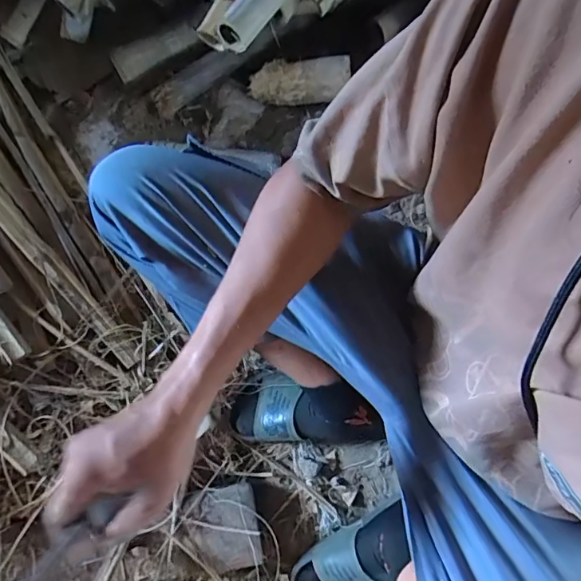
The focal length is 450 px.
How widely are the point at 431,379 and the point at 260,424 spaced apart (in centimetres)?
38.3

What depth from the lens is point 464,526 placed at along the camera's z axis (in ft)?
1.37

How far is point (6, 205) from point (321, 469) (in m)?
0.71

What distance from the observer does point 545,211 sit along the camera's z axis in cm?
24.4

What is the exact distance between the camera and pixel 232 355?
0.38m

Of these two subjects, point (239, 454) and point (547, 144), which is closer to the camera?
point (547, 144)

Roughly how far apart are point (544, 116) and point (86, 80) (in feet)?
3.27

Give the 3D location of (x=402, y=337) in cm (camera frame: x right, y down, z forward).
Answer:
(12.3, 5.2, 49.1)

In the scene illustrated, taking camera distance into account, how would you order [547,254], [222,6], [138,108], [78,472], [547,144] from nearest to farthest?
1. [547,144]
2. [547,254]
3. [78,472]
4. [222,6]
5. [138,108]

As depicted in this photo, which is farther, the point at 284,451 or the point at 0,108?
the point at 0,108

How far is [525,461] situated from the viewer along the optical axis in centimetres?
38.1

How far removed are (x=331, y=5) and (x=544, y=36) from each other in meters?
0.73

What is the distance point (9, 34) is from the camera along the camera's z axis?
0.93 meters

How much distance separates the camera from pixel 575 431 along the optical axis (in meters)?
0.25

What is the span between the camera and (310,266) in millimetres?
426

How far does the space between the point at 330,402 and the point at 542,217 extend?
46.8 centimetres

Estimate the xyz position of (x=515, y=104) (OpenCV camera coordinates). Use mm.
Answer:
(117, -97, 234)

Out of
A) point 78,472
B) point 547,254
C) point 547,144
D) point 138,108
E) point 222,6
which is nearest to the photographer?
point 547,144

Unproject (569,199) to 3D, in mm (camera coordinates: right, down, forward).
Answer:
(141, -46, 228)

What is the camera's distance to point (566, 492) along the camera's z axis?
0.29m

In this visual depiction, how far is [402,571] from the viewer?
22.24 inches

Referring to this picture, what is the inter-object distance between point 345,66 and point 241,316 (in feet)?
2.15

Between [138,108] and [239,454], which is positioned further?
[138,108]
